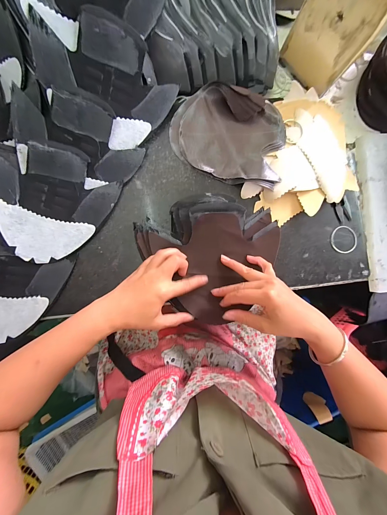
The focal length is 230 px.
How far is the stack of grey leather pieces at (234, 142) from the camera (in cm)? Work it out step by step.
Edge pixels: (169, 135), (285, 135)
Real size ≈ 20.3 cm
Size in the image = 285 - 169 = 116 px
Depth = focal length * real size / size in the image = 230 * 20.3 / 116 = 40.2 cm
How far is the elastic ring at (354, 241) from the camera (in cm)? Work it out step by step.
Edge pixels: (343, 225), (343, 254)
Real size ≈ 5.3 cm
Size in the image = 254 - 225 = 29 px
Depth = focal length * real size / size in the image = 230 * 5.3 / 29 = 42.0 cm
